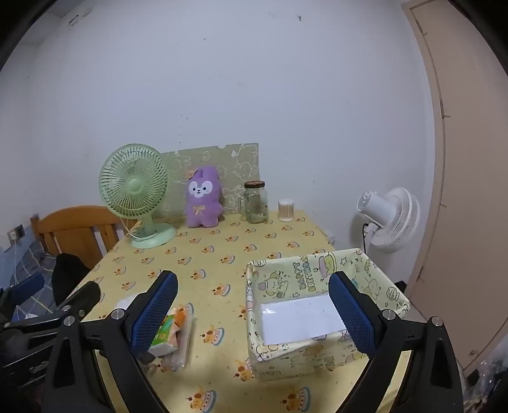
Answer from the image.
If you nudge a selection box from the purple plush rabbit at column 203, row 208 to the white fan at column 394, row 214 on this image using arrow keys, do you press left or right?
Right
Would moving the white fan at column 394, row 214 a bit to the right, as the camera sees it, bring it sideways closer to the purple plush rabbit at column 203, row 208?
No
